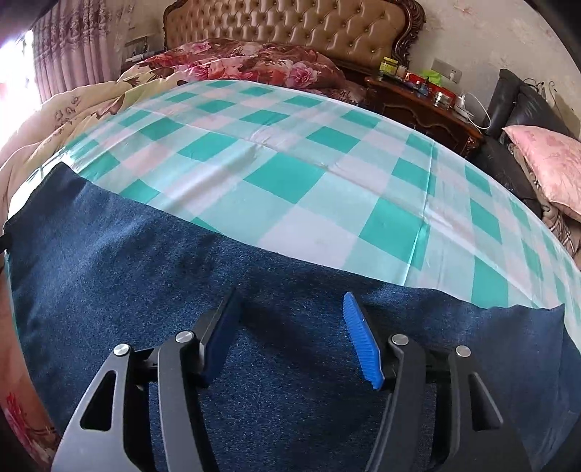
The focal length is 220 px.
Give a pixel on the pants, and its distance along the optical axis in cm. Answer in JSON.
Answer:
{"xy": [145, 272], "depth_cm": 11.7}

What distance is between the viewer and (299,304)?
4.57 inches

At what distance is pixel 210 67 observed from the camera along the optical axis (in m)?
0.517

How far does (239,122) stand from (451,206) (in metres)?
0.282

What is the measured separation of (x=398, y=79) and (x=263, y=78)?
66.8 cm

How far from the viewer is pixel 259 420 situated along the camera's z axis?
0.078 m

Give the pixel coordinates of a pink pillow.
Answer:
(545, 159)

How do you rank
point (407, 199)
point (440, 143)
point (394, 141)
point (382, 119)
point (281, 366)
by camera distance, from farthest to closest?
point (440, 143)
point (382, 119)
point (394, 141)
point (407, 199)
point (281, 366)

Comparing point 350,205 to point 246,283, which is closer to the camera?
point 246,283

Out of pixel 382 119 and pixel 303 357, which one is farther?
pixel 382 119

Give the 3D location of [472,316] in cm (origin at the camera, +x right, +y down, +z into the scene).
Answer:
(12.1, 5.1, 10.6)

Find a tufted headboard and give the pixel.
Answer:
(290,25)

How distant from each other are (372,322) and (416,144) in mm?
316

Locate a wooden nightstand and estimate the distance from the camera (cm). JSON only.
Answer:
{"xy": [425, 105], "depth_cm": 66.1}

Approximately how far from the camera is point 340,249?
0.497ft

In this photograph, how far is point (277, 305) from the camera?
0.377ft

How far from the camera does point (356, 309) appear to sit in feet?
0.303

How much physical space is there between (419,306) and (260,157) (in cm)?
19.2

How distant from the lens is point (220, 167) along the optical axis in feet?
0.653

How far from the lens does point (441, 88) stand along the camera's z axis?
27.36 inches

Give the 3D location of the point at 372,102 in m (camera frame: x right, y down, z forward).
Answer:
(0.341, -0.580, 0.763)
